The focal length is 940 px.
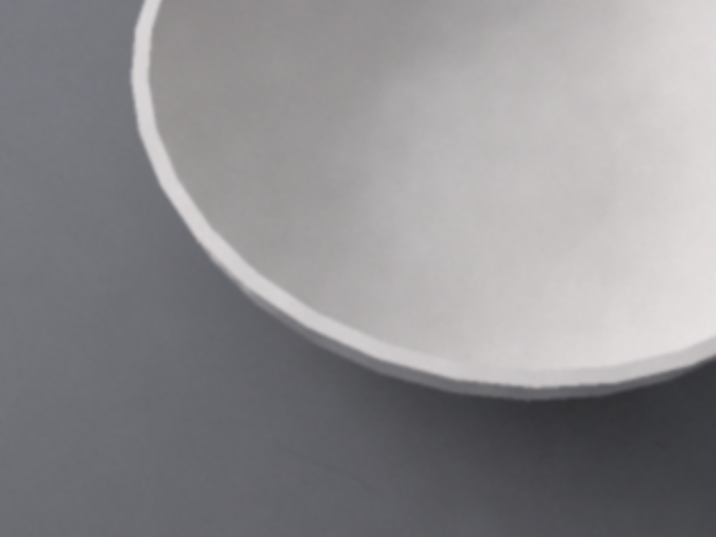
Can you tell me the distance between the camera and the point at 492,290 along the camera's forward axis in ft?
0.662

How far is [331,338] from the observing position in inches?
6.08

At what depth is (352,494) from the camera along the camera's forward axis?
0.603 feet

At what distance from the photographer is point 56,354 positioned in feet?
0.656

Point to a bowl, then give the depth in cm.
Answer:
(510, 104), 22.9 cm

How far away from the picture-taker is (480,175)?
21.8 centimetres

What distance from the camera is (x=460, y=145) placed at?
0.730 ft
